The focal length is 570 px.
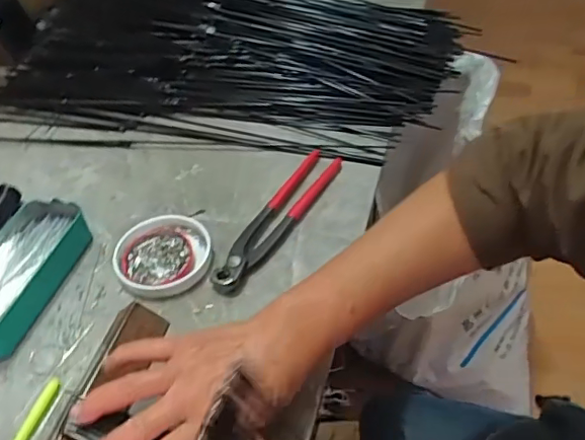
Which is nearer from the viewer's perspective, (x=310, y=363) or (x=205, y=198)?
(x=310, y=363)

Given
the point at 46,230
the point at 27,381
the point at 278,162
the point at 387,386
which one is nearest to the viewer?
the point at 27,381

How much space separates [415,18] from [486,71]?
0.13m

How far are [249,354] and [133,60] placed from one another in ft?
1.60

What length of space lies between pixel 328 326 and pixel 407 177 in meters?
0.59

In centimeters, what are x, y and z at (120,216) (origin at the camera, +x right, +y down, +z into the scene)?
(-18.0, -0.4, 60.0)

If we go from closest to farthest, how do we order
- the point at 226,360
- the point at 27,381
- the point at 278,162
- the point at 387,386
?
the point at 226,360 < the point at 27,381 < the point at 278,162 < the point at 387,386

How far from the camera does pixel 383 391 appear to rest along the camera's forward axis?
1.24 m

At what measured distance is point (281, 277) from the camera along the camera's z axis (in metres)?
0.53

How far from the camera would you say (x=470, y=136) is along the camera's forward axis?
820 mm

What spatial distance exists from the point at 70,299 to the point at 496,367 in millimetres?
999

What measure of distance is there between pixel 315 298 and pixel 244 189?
237 mm

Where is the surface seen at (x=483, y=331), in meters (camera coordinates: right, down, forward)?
(0.408, 0.237, 1.224)

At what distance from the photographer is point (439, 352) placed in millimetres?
1232

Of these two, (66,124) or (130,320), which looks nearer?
(130,320)

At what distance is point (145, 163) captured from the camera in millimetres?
651

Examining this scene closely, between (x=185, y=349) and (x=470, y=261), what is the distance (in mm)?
214

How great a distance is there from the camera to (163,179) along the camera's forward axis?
627mm

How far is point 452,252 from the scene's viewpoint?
40.6 centimetres

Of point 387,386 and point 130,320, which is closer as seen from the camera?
point 130,320

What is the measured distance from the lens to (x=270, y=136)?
67.4cm

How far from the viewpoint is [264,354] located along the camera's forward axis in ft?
1.29

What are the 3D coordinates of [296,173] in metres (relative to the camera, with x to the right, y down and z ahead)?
(0.004, -0.050, 0.624)
